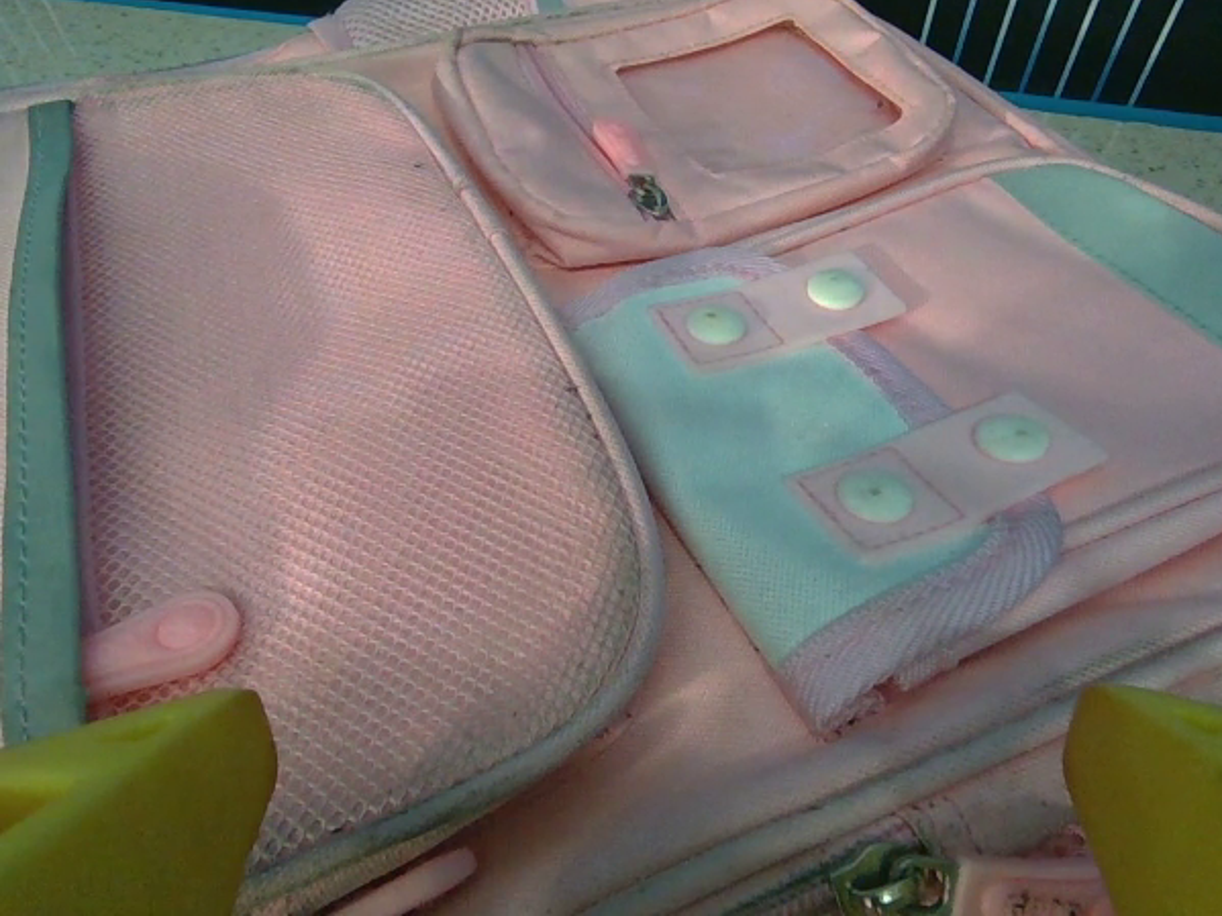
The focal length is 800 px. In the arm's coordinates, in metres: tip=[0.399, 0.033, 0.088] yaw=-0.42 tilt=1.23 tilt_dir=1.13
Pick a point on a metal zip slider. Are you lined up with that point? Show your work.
Metal zip slider: at (882, 880)
Where the gripper would land if it went straight down: (656, 811)
Error right in the image ≈ 0.030 m
Error up in the image ≈ -0.010 m
Image right, in the arm's axes = (cos(yaw), sin(yaw)) = (cos(-0.42), sin(-0.42)) = (0.913, -0.408)
Image up, in the arm's axes = (-sin(yaw), cos(yaw)) = (0.408, 0.913)
Move = error right * image right + error up * image up = 0.030 * (0.913, -0.408) + (-0.010) * (0.408, 0.913) = (0.023, -0.021) m
Target = tip + move = (0.399, 0.033) + (0.023, -0.021) = (0.422, 0.012) m
Length of the move = sqrt(0.023^2 + (-0.021)^2) = 0.031 m
Lined up (within 0.02 m)? 0.031 >= 0.02, so no
